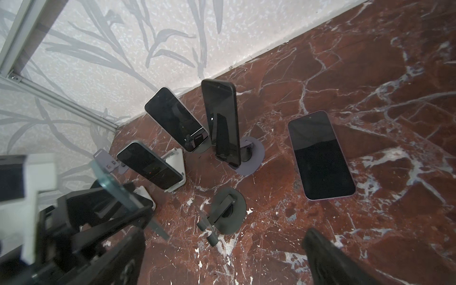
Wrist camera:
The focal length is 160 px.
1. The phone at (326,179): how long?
14.4 cm
